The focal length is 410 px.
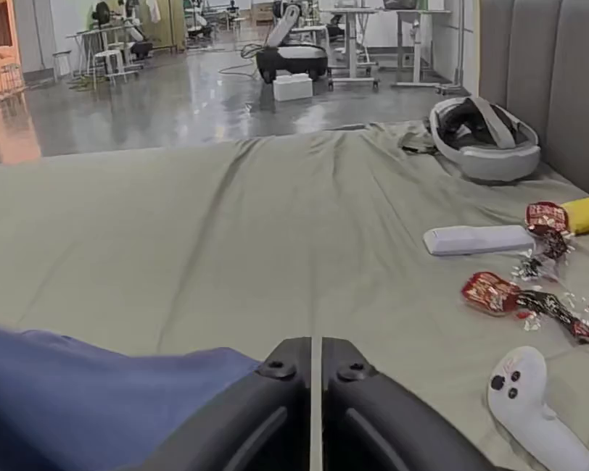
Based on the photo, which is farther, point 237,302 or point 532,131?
point 532,131

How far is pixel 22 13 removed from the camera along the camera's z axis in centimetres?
534.6

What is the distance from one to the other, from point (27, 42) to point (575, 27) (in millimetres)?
7721

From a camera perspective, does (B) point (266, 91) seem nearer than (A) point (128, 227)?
No

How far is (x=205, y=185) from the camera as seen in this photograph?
76.0 centimetres

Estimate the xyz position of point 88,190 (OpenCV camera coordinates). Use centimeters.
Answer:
(-42.3, -8.2, 78.2)

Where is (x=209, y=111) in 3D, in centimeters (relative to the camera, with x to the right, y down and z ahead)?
(-72.1, -102.5, 332.2)

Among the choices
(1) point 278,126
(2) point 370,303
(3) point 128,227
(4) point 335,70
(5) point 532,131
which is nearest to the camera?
(2) point 370,303

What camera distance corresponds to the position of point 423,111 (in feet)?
9.495

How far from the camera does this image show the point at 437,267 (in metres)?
0.498

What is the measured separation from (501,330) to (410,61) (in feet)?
15.862

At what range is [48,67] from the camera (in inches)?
228.31

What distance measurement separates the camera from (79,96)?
451.0 cm

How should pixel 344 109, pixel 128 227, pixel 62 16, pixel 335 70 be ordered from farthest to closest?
pixel 62 16
pixel 335 70
pixel 344 109
pixel 128 227

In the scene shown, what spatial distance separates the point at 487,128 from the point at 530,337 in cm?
50.4

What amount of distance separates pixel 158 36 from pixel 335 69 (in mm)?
3761

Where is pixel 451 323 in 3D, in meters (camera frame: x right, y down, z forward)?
(0.165, 0.098, 0.417)

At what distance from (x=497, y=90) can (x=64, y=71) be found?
22.884ft

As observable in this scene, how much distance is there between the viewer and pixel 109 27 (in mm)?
5304

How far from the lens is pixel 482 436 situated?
0.984 feet

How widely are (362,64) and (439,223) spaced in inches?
158.07

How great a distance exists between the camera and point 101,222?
65.6cm
